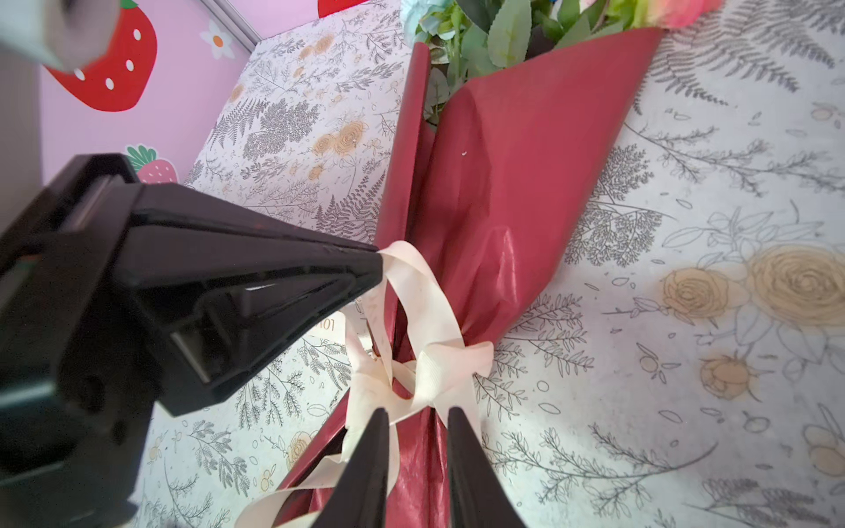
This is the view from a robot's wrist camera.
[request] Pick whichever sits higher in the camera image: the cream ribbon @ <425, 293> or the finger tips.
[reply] the cream ribbon @ <425, 293>
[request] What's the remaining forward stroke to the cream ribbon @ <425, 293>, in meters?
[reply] 0.047 meters
